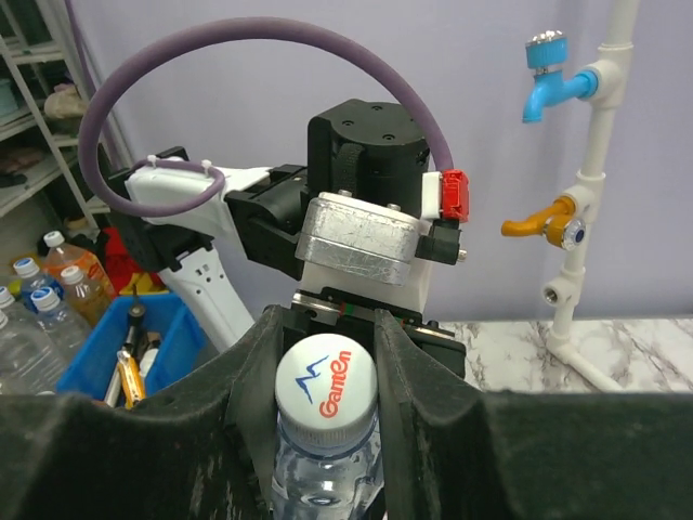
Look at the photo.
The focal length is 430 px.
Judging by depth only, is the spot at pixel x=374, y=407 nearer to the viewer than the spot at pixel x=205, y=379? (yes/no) no
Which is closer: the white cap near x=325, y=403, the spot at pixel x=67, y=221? The white cap near x=325, y=403 is closest.
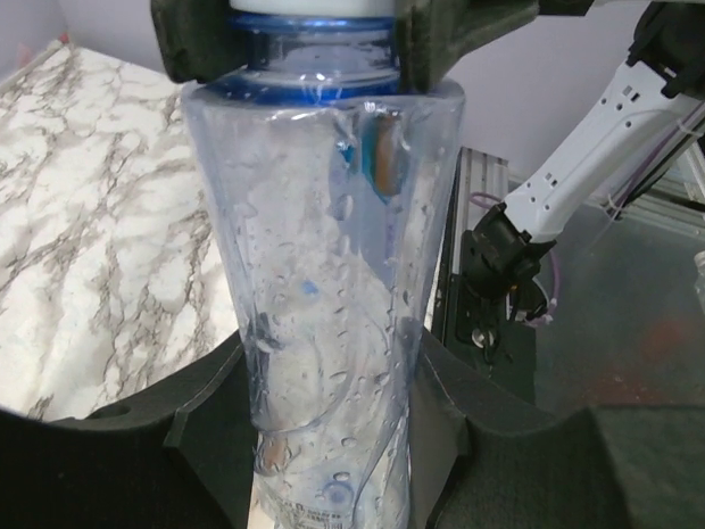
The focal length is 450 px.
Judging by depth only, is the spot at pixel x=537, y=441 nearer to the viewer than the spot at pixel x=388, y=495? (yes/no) yes
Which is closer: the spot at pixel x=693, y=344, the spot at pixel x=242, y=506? The spot at pixel x=242, y=506 is closest.
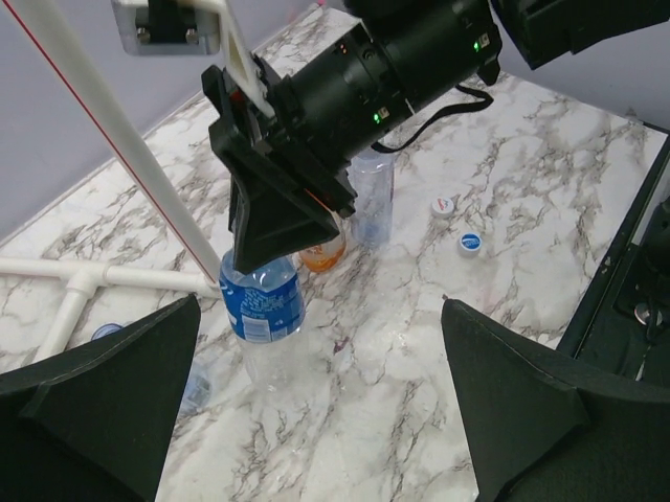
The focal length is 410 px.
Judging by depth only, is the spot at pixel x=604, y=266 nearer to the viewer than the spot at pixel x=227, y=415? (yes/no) no
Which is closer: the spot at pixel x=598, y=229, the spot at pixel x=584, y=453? The spot at pixel x=584, y=453 is closest.
